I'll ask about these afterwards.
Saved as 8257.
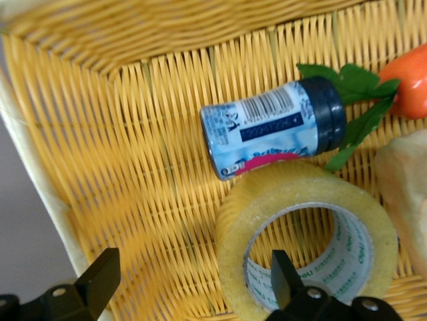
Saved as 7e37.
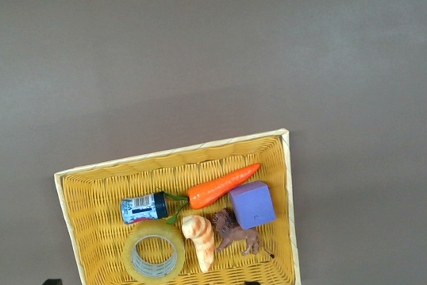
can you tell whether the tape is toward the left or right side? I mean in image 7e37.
Left
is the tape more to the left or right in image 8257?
Right
